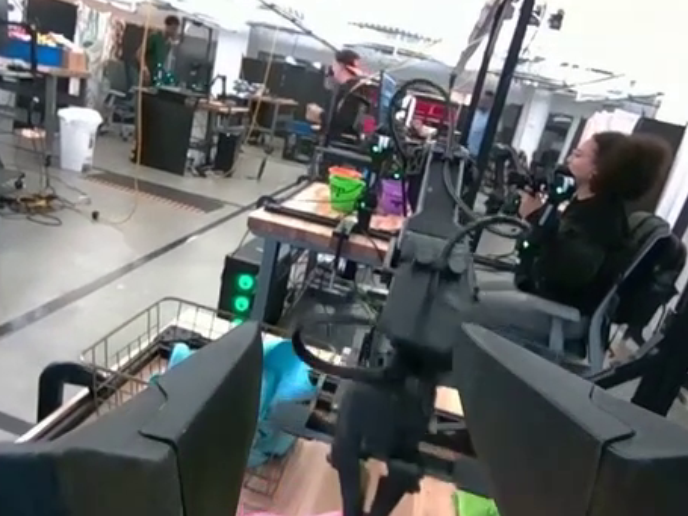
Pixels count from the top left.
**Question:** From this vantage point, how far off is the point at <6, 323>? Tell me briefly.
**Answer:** Estimated at 7.5 feet.

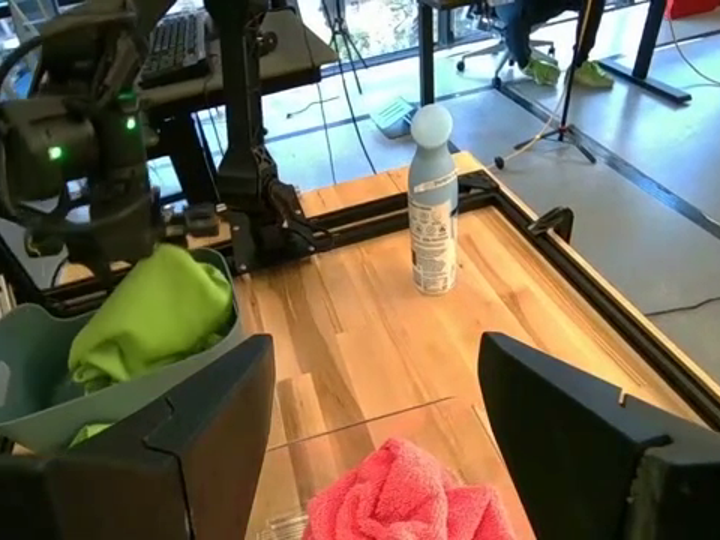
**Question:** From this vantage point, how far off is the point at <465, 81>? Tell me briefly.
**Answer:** Estimated at 11.3 feet.

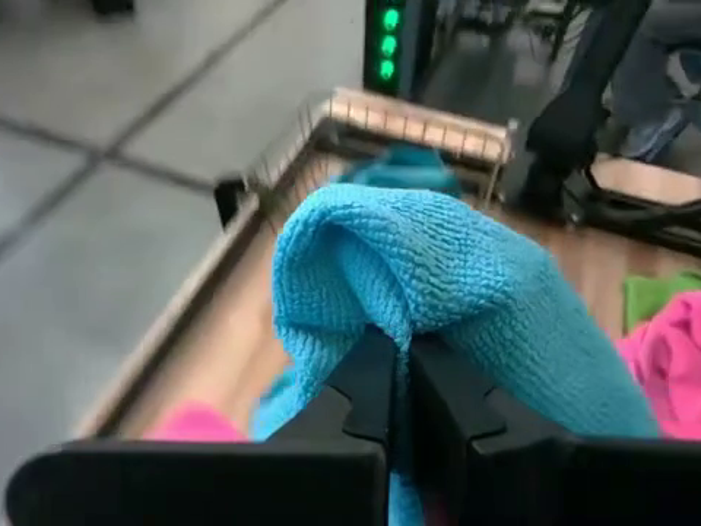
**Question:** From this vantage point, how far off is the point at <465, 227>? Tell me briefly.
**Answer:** Estimated at 0.4 feet.

